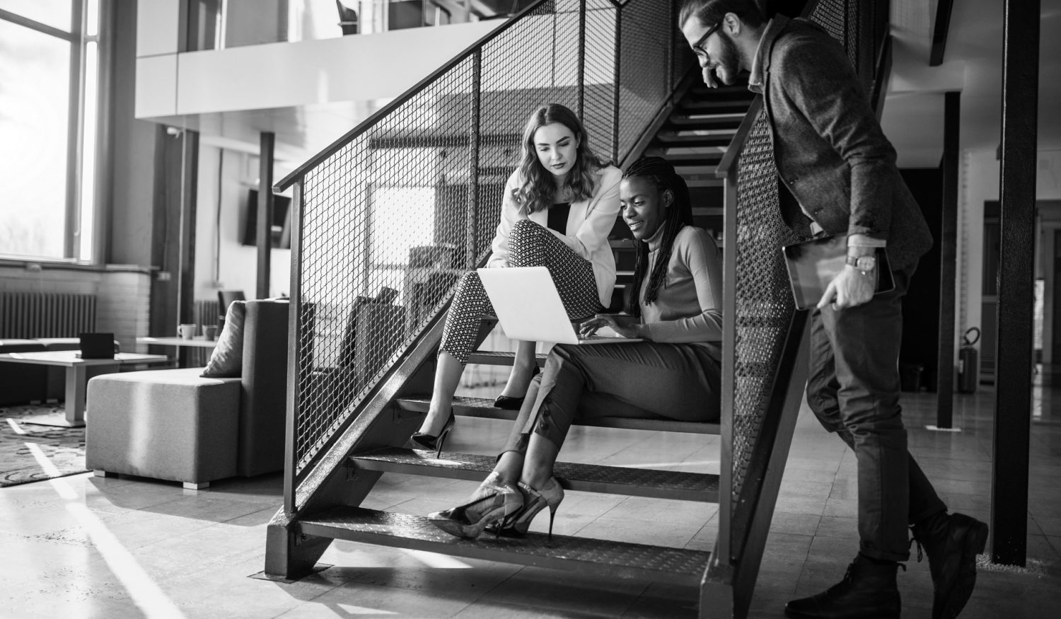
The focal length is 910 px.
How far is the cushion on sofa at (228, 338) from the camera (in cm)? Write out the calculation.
Endpoints: (245, 301), (215, 378)
True span ≈ 39.2 cm
Span in pixels = √((245 − 215)² + (378 − 301)²) = 83 px
Distance from the camera = focal length × true span / span in pixels = 910 × 39.2 / 83 = 429.8 cm
